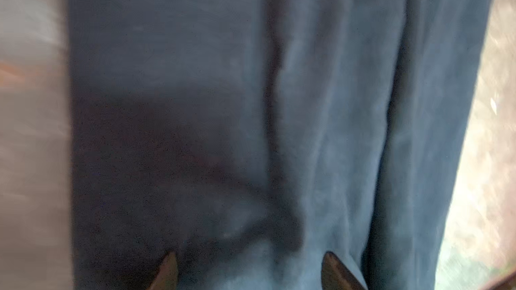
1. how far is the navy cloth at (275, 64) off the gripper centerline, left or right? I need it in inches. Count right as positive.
0.5
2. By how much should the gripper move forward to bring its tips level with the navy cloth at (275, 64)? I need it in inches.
1.5
